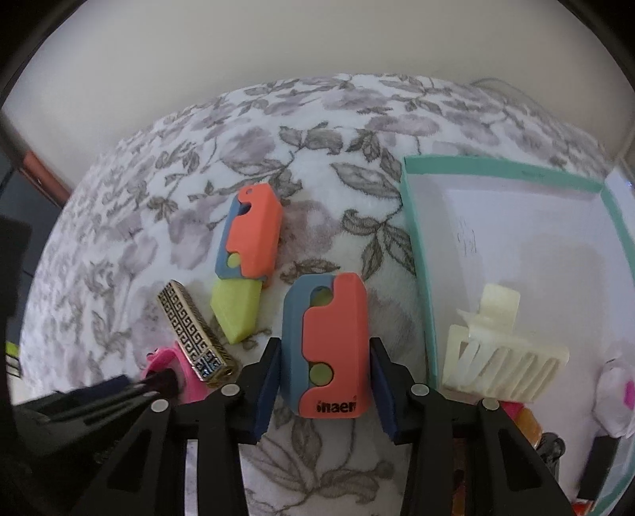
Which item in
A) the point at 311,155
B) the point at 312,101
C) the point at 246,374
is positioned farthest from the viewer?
the point at 312,101

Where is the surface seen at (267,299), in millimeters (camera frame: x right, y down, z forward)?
(-34, 12, 149)

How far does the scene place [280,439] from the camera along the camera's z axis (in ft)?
0.378

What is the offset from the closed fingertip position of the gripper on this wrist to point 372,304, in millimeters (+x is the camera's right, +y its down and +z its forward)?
(28, -23, 7)

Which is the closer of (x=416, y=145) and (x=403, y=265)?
(x=403, y=265)

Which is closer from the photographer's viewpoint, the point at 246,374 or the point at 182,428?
the point at 182,428

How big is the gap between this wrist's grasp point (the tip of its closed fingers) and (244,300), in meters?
0.053

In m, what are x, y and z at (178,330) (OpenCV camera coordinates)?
(-0.093, 0.033, 0.136)

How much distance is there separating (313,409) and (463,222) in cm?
14.4

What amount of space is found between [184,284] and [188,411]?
12.3 centimetres

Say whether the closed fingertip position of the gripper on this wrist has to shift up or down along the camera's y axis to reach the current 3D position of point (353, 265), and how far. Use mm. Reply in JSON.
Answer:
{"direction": "up", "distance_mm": 45}

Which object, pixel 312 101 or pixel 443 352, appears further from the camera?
pixel 312 101

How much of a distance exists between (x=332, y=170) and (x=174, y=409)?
0.611ft

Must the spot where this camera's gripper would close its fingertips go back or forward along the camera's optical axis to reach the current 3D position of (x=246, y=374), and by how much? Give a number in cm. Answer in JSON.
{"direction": "back", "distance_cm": 3.9}

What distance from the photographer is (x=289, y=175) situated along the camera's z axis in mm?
187

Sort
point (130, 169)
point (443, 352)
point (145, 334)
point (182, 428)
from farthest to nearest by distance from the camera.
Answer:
1. point (130, 169)
2. point (145, 334)
3. point (443, 352)
4. point (182, 428)

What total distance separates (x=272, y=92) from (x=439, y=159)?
0.278 meters

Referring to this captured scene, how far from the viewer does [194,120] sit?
0.293 metres

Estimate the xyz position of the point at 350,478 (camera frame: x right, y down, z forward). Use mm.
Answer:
(16, 108, 100)

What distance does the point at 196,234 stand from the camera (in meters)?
0.184

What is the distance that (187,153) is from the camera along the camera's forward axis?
0.811 feet

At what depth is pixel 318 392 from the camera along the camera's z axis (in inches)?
3.91

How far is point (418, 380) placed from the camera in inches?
4.53

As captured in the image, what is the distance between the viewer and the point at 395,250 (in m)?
0.146

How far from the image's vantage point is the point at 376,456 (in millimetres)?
103

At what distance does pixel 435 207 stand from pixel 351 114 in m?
0.144

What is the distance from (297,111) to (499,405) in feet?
0.998
